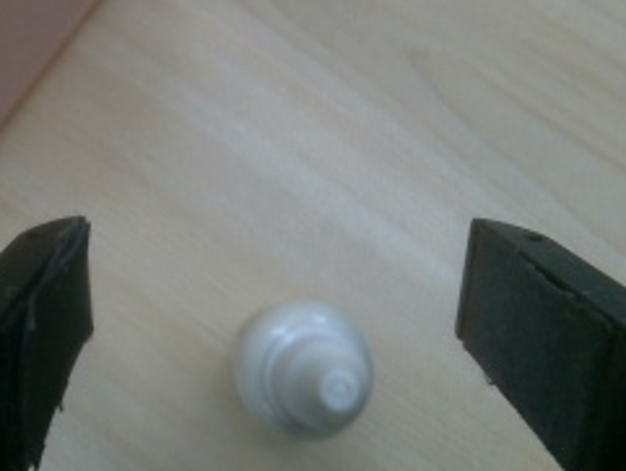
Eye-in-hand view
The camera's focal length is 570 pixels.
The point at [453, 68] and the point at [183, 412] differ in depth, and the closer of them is the point at [183, 412].
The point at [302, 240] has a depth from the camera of 18.8 centimeters.
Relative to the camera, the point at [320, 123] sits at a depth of 19.4 centimeters.
